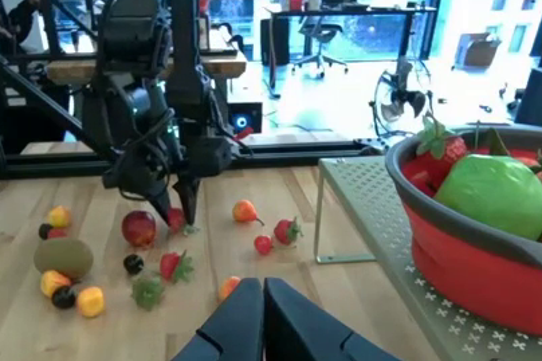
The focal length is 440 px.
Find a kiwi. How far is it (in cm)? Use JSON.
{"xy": [63, 254], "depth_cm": 51.5}
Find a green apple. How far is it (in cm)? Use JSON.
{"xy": [493, 189], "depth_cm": 27.2}
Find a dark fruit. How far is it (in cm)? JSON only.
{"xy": [132, 262], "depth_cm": 53.4}
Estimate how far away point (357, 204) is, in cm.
41.1
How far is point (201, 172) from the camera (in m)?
0.56
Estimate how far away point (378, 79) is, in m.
3.48
